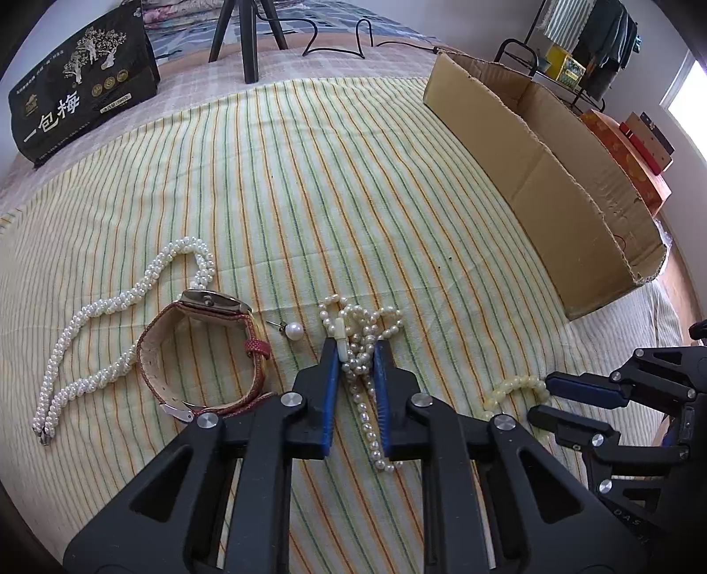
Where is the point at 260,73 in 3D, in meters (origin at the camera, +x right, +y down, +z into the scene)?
(-0.110, -0.238, 0.236)

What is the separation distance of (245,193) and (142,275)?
7.9cm

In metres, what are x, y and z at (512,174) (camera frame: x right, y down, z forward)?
(0.114, -0.076, 0.162)

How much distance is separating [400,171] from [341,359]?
0.13 meters

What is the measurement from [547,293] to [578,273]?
0.03m

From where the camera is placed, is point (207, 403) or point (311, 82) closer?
point (207, 403)

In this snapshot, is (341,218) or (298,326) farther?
(341,218)

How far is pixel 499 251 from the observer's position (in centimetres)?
15.8

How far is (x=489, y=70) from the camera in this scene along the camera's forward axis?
8.20 inches

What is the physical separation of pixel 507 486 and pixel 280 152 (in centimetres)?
20.5

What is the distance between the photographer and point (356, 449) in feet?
0.33

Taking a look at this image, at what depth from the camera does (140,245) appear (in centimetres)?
12.4

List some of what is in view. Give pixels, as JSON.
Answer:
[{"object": "tangled pearl strand", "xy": [360, 353]}]

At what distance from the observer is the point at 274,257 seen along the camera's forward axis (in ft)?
0.44

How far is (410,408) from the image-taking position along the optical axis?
0.242ft

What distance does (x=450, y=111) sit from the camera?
0.649 feet

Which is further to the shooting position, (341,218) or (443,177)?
(443,177)

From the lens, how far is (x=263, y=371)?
3.99 inches
